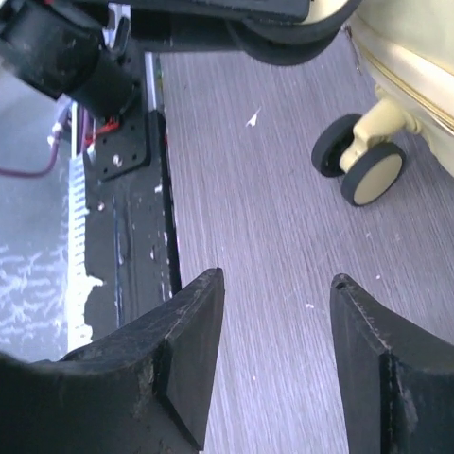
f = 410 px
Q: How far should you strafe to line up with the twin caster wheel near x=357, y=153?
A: right: 5.6 centimetres
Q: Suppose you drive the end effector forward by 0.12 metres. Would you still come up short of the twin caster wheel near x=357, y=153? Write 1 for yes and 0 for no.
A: 1
